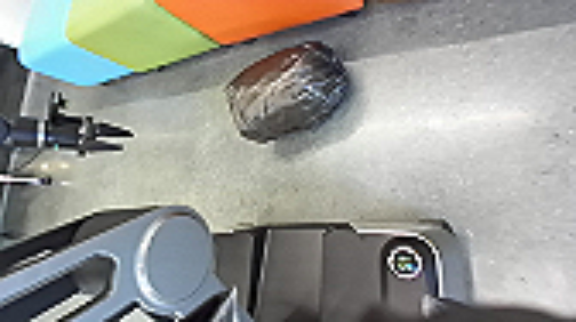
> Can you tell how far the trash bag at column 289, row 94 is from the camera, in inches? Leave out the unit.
33.5
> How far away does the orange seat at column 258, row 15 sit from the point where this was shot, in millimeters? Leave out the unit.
984
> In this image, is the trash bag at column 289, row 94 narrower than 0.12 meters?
No
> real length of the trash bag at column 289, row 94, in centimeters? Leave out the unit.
34.8
